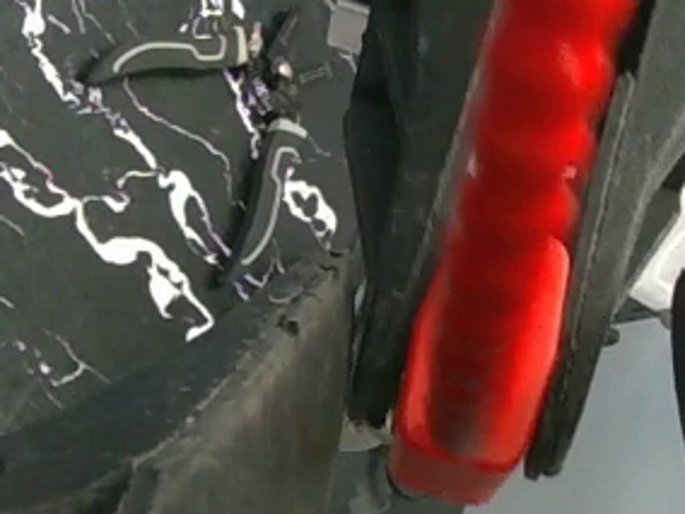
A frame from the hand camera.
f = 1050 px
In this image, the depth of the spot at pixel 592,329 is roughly 14.3 cm.
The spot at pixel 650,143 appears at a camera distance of 14.7 cm.
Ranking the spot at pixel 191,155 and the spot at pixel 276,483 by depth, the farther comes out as the spot at pixel 191,155.
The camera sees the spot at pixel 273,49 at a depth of 57.4 cm.
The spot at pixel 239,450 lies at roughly 9.2 cm from the camera.
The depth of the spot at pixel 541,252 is 11.6 cm.
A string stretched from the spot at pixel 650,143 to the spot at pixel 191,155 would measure 39.4 cm.
